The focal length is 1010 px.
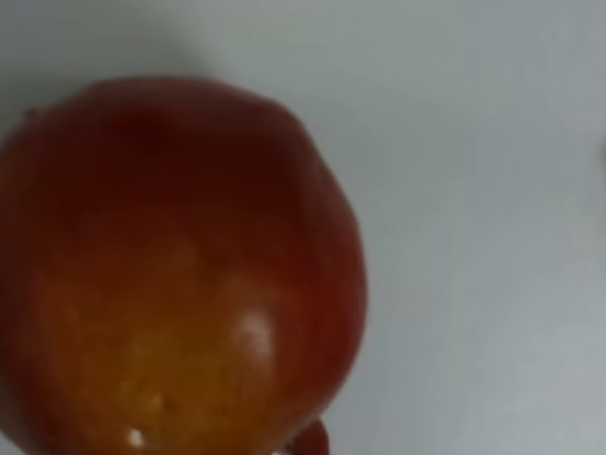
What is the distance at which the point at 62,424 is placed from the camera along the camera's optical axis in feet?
0.475

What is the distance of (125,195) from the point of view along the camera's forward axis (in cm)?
14.6

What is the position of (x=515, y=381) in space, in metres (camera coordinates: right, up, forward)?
(0.047, -0.034, 0.226)

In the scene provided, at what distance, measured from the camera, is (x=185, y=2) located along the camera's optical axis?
0.202 metres

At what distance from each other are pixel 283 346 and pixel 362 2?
0.288ft

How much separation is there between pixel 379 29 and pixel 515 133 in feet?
0.123

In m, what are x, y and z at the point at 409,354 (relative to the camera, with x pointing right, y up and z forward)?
(0.023, -0.028, 0.221)

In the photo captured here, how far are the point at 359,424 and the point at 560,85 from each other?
0.085 metres

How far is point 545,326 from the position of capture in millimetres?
225

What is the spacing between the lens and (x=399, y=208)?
216 mm

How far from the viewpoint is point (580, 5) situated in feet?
0.703

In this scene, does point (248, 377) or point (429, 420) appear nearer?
point (248, 377)

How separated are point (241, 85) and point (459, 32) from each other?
0.047 meters

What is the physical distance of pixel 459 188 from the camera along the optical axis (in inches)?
8.54

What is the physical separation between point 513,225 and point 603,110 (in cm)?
3.2

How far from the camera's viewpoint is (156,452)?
0.145 meters

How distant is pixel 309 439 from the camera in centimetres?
21.9

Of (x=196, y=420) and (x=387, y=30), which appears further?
(x=387, y=30)

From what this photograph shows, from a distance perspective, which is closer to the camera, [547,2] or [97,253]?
[97,253]

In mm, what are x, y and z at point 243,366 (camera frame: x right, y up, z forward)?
(-9, -20, 146)

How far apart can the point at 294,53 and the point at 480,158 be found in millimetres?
46
